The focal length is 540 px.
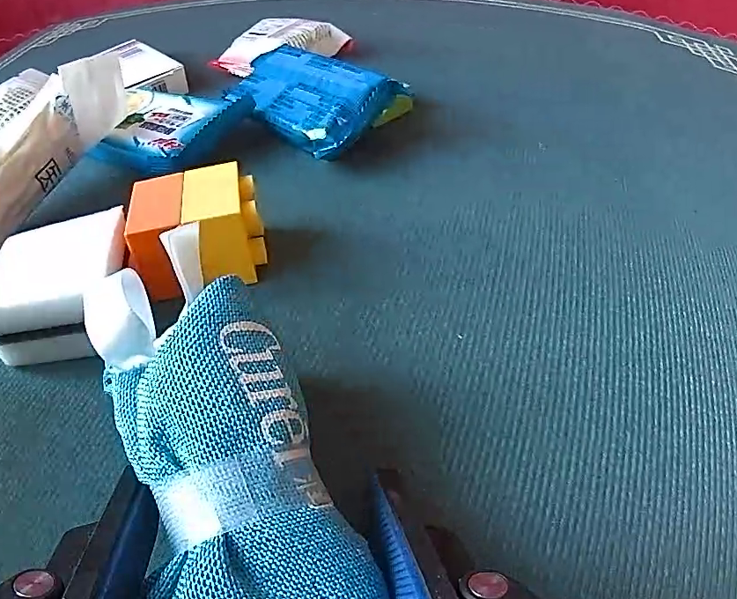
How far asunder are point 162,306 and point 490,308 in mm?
109

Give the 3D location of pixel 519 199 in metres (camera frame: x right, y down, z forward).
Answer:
(0.063, -0.041, 0.214)

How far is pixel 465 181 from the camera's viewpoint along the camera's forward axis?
22.4 centimetres

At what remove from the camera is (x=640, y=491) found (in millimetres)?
126

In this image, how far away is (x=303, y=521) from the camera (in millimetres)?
89

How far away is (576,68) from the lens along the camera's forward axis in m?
0.320

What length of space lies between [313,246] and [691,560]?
161 mm

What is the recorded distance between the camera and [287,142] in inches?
9.96

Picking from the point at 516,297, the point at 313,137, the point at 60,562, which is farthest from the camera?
the point at 313,137

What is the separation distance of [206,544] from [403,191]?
0.548 feet

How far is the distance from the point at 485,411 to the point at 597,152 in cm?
16.3

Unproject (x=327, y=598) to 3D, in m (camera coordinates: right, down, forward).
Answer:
(-0.005, 0.049, 0.080)

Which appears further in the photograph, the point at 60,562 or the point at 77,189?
the point at 77,189

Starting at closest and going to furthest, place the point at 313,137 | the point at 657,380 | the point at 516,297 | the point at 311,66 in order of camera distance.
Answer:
the point at 657,380 → the point at 516,297 → the point at 313,137 → the point at 311,66

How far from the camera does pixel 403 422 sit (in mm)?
144

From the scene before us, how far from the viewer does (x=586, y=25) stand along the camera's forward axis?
0.388m

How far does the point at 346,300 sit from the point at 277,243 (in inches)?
1.58

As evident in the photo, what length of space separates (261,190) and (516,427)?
143 millimetres

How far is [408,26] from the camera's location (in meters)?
0.375

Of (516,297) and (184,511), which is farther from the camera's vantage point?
(516,297)

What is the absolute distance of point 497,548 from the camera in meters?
0.118

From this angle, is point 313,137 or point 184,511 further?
point 313,137

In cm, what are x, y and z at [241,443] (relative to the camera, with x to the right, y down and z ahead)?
(-2.3, 2.6, 9.4)
